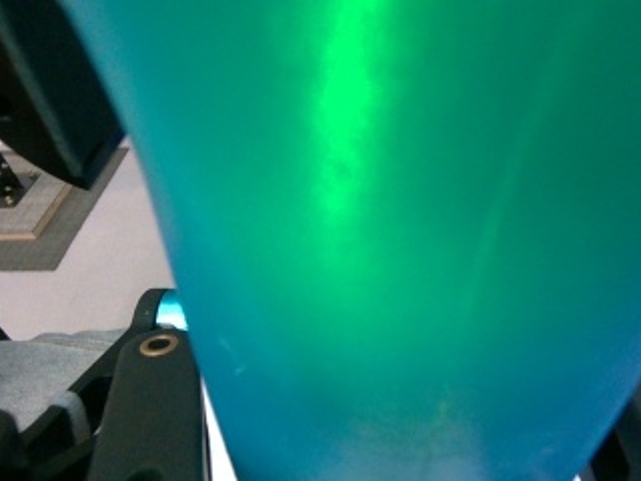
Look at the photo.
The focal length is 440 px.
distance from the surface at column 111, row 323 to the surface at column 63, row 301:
17.2 cm.
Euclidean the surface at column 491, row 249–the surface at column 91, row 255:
140.1 cm.
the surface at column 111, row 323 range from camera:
107.0 cm.
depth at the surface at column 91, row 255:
126.7 cm.
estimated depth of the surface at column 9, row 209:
141.2 cm.
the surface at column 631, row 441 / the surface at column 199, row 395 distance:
7.0 cm.
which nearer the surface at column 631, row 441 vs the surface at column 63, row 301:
The surface at column 631, row 441.
